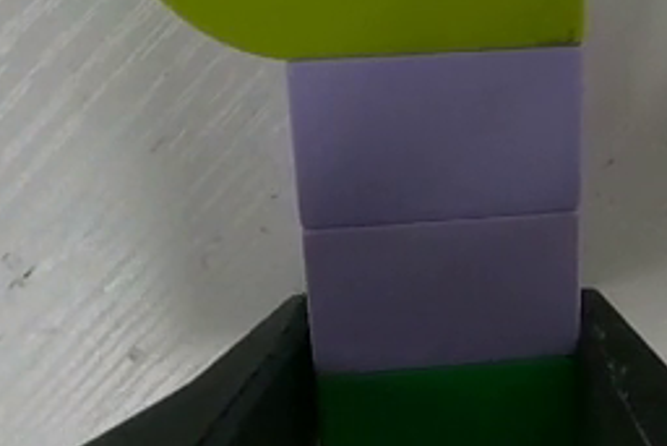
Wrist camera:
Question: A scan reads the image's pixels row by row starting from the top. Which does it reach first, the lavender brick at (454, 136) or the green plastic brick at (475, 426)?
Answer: the lavender brick

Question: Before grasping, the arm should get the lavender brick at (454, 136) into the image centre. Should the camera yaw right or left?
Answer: right

